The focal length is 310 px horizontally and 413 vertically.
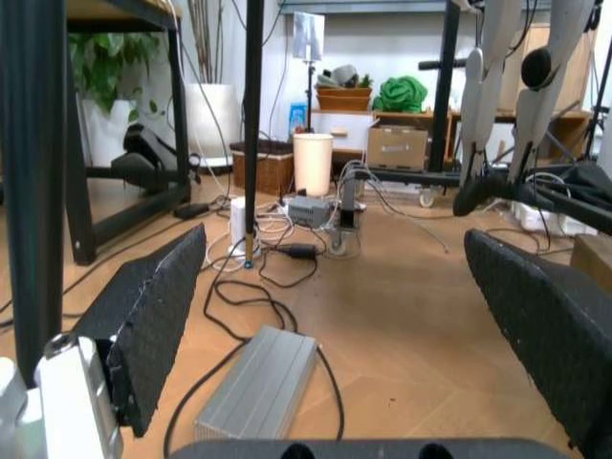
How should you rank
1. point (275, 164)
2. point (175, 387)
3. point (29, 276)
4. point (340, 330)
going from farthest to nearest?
point (275, 164) > point (340, 330) > point (175, 387) > point (29, 276)

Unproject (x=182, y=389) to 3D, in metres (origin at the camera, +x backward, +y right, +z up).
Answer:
(-0.621, -0.248, -0.237)

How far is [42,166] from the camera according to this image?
28.5 cm

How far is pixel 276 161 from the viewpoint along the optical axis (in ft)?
5.97

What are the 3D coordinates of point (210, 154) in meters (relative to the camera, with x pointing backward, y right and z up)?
(-2.272, -0.693, 0.431)

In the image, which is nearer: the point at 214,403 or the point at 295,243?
the point at 214,403

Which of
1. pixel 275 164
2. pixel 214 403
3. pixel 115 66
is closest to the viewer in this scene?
pixel 214 403

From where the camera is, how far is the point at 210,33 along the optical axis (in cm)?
245.1

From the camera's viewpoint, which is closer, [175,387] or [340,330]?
[175,387]

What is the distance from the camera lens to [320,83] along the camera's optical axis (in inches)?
85.57

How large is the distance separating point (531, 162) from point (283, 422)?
1.09m

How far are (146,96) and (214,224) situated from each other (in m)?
1.61

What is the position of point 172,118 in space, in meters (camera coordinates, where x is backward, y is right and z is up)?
(-2.603, -1.122, 0.726)

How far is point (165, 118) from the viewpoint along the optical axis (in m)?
2.54

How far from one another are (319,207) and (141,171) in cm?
102.9

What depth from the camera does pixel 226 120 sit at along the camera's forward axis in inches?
89.77

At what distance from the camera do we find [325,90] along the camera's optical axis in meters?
2.15

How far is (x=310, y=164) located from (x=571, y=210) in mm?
1192

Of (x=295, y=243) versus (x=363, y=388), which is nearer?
(x=363, y=388)

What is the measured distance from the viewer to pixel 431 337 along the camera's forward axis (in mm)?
783

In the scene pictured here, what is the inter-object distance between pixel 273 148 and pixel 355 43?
0.92 meters

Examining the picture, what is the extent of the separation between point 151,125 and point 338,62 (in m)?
1.58

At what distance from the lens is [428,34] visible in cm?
224.1
